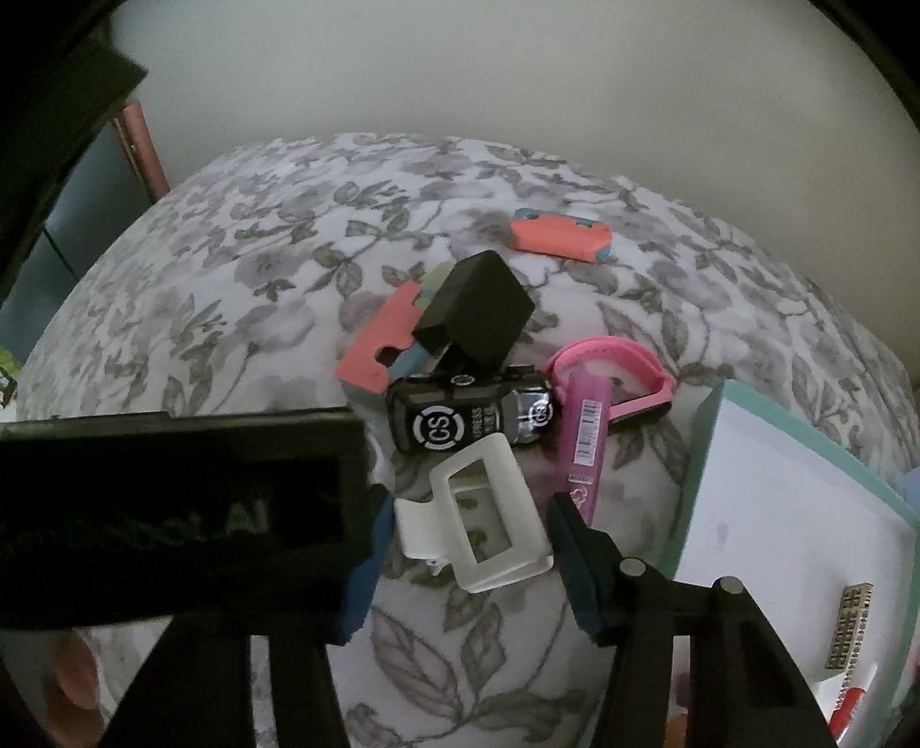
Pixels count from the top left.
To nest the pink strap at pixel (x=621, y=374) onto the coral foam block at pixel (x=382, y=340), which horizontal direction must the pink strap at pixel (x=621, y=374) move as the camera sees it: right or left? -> left
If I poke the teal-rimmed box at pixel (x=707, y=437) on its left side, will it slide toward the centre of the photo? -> no
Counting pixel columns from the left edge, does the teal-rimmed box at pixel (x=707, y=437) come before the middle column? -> no
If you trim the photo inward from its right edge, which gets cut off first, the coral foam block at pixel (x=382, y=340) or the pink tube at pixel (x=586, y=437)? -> the pink tube
